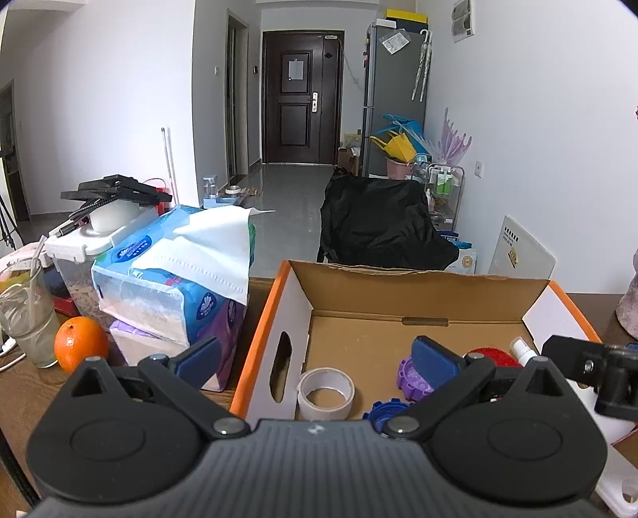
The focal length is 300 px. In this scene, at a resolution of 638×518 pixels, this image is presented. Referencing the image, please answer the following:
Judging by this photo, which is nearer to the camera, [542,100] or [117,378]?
[117,378]

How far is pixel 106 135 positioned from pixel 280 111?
102.98 inches

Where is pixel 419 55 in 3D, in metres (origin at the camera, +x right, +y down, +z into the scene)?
(0.917, -1.897, 2.079)

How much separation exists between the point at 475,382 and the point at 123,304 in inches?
9.31

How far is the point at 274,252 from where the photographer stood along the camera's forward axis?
2047 mm

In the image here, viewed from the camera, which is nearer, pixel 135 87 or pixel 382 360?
pixel 382 360

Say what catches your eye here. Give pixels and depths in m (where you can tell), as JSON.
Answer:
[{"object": "tissue pack", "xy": [175, 279], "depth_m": 0.194}, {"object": "white tape roll", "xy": [325, 392], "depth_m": 0.248}, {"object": "glass", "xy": [26, 314]}, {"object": "open cardboard box", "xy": [414, 290], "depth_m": 0.311}]

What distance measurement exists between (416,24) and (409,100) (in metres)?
0.813

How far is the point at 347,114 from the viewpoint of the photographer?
156.14 inches

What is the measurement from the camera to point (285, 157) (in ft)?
14.242

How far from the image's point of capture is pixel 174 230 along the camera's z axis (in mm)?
237

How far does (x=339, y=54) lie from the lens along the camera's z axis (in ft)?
11.442

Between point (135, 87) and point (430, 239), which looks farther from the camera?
point (135, 87)

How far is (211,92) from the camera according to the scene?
2.352 meters

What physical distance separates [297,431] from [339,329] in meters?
0.265

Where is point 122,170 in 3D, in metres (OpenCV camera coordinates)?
(-1.827, -0.892, 2.252)

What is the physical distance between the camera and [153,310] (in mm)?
193

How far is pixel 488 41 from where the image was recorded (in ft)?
3.584
